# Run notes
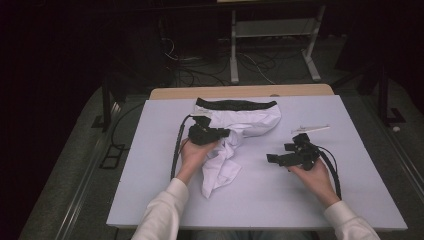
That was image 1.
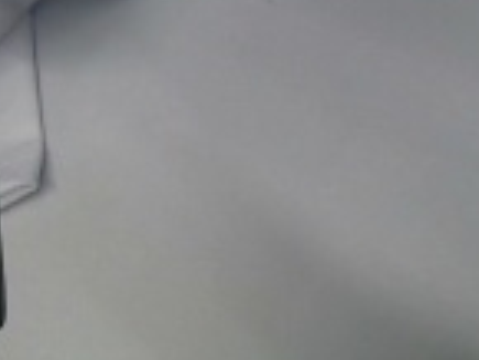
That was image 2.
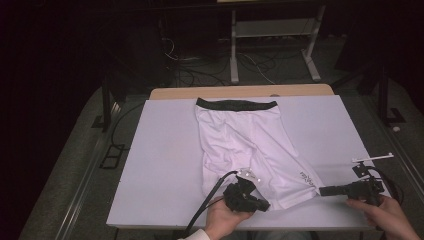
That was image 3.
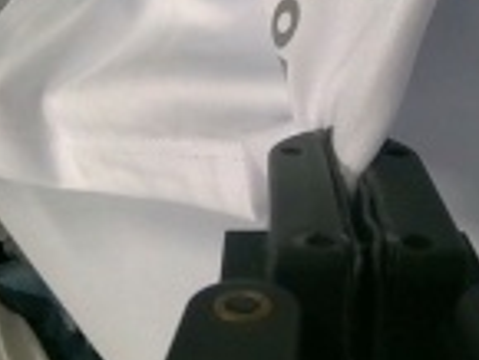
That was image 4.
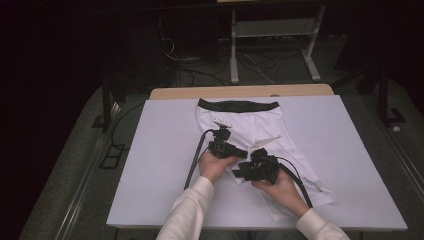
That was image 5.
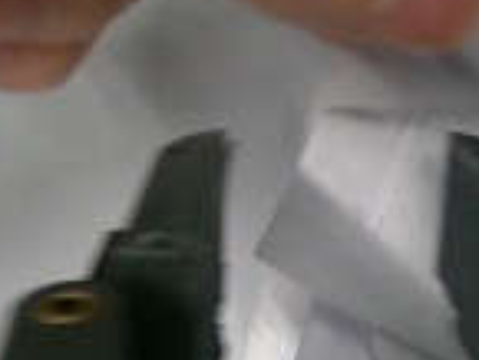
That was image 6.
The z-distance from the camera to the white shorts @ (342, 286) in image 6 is 12 centimetres.
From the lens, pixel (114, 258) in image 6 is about 8 centimetres away.
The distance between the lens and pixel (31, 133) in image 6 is 18 centimetres.
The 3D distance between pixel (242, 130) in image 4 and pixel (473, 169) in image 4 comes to 6 centimetres.
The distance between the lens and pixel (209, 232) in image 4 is 19 centimetres.
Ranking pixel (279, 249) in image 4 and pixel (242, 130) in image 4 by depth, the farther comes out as pixel (242, 130) in image 4.
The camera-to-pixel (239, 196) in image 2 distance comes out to 17 centimetres.
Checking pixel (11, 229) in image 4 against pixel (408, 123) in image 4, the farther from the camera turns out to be pixel (11, 229) in image 4.
